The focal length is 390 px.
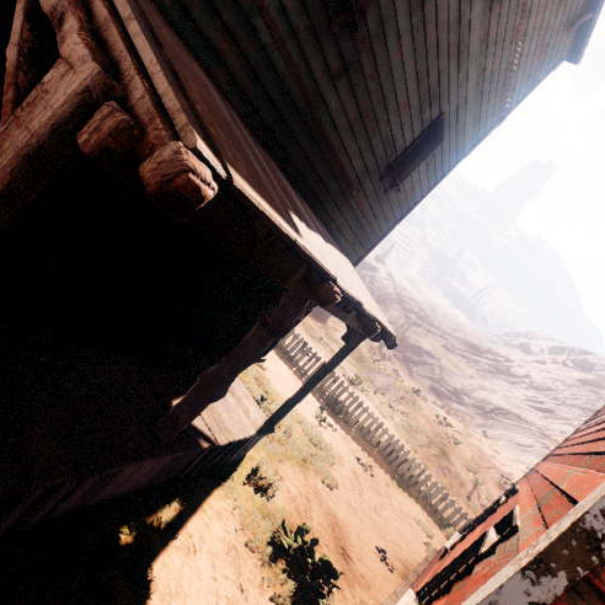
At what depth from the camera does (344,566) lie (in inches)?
299

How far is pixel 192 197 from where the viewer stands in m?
1.43

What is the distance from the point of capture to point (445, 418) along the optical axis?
85.8 feet

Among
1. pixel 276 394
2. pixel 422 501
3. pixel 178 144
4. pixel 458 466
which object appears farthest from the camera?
pixel 458 466

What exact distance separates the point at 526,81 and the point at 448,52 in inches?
151

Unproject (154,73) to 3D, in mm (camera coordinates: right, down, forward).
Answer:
(-616, -955, 1560)

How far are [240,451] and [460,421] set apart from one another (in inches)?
983

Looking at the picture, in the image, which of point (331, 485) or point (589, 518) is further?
point (331, 485)

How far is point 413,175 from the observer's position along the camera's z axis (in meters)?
8.09

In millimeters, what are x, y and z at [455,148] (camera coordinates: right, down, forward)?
(3338, -3390, 8491)

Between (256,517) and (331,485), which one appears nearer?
(256,517)

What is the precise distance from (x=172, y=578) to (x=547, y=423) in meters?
45.2

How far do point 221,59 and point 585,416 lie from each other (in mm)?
52737

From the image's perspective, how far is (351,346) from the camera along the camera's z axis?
7.21m

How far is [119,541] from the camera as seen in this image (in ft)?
14.3

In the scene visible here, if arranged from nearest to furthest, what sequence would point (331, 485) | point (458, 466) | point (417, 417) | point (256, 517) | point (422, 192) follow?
point (256, 517) → point (422, 192) → point (331, 485) → point (458, 466) → point (417, 417)

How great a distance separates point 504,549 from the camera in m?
2.82

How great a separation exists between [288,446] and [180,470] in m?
4.14

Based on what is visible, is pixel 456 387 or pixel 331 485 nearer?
pixel 331 485

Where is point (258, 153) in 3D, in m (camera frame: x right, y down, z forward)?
(-0.39, -1.34, 3.42)

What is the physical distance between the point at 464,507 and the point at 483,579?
18.4 metres

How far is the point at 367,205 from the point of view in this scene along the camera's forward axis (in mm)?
7735

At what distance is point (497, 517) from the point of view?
5.32 m
